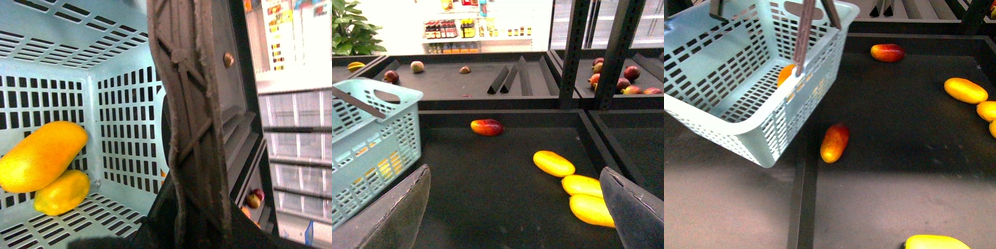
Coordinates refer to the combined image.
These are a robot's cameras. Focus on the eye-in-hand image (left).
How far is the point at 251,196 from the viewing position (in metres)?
1.008
